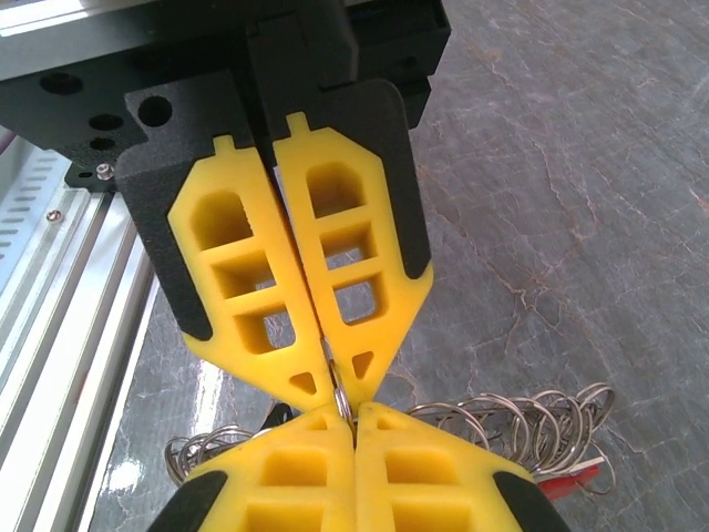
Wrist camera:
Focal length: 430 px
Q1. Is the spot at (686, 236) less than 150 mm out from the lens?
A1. nope

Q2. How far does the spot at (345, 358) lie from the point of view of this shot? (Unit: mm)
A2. 92 mm

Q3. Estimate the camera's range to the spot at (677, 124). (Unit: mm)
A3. 363 mm

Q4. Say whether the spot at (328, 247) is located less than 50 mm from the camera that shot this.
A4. nope

